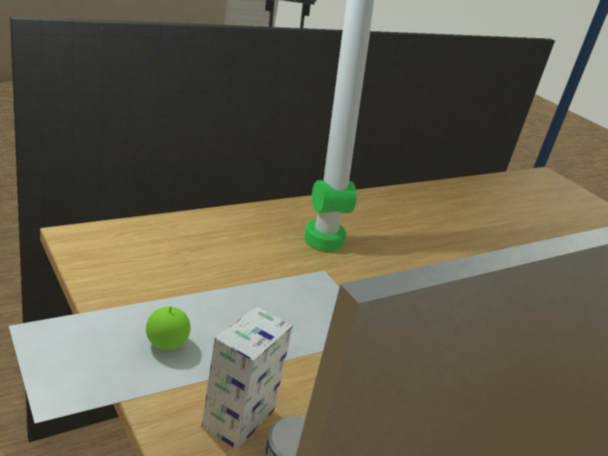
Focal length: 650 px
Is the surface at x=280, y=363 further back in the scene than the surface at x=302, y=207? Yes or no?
No
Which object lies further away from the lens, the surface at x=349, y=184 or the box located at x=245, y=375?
The surface at x=349, y=184
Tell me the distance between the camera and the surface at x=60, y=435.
~175 cm
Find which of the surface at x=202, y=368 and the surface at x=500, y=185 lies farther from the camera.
The surface at x=500, y=185
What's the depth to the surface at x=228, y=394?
~85 cm
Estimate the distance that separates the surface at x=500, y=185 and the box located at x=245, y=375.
~125 cm
